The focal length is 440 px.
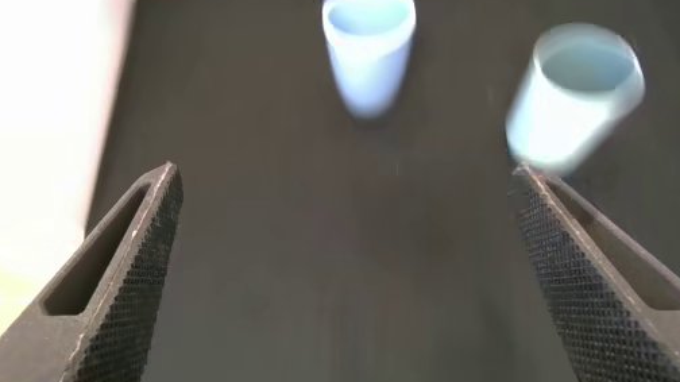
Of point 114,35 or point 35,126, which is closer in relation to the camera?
point 35,126

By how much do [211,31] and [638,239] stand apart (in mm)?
501

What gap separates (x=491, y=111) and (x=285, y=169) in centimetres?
21.1

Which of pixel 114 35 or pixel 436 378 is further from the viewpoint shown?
pixel 114 35

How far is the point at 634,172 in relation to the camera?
401mm

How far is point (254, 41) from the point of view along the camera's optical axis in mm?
525

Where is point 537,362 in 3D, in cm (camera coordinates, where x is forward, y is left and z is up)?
(32.9, -14.5, -12.7)

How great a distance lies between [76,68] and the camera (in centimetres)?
44.9

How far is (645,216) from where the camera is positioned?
38.0cm

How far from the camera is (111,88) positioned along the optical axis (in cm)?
50.4

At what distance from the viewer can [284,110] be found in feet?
1.536

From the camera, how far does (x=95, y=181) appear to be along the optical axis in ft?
1.451

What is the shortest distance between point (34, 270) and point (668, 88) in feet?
2.049

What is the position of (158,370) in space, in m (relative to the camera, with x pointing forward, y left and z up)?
(0.338, 0.148, -0.146)

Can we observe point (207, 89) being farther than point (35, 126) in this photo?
Yes

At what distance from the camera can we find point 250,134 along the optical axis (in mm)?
455

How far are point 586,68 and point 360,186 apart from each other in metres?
0.208
